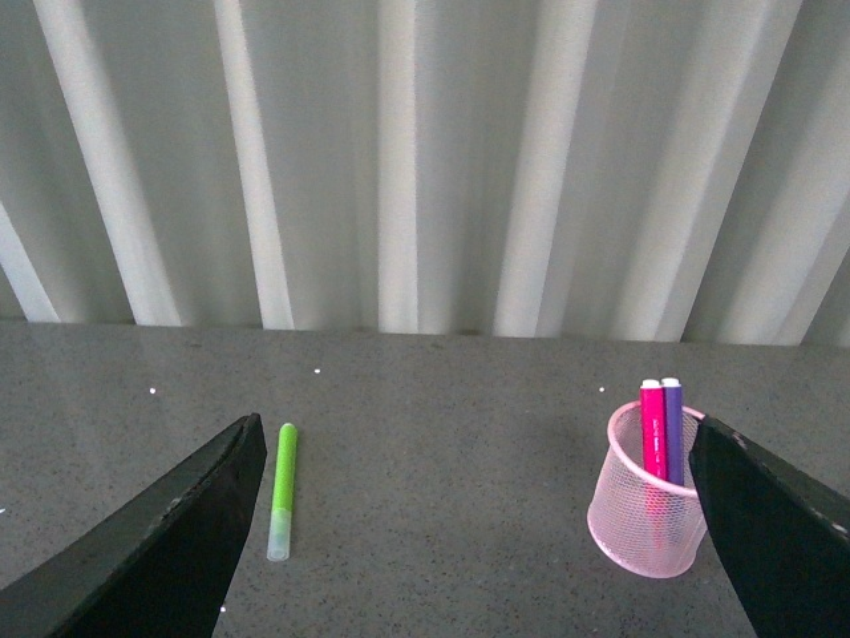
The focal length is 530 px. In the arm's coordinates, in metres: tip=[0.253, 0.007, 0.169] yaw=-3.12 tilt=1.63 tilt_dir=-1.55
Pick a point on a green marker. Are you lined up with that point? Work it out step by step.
Green marker: pixel (280, 491)
Where the gripper would land if lowered vertically: below the image
Gap right in the image ≈ -0.117 m
Gap up in the image ≈ 0.242 m
Image right, in the arm's axes = (cos(yaw), sin(yaw)) = (cos(-3.12), sin(-3.12)) = (-1.000, -0.022)
Image up, in the arm's axes = (-sin(yaw), cos(yaw)) = (0.022, -1.000)
Move = gap right × image right + gap up × image up = -0.117 × (-1.000, -0.022) + 0.242 × (0.022, -1.000) = (0.122, -0.239) m
New position = tip + move = (0.253, 0.007) + (0.122, -0.239) = (0.375, -0.232) m
Distance to move = √(0.122² + (-0.239)²) = 0.268 m
Lined up (within 0.02 m)? 0.268 ≥ 0.02, so no
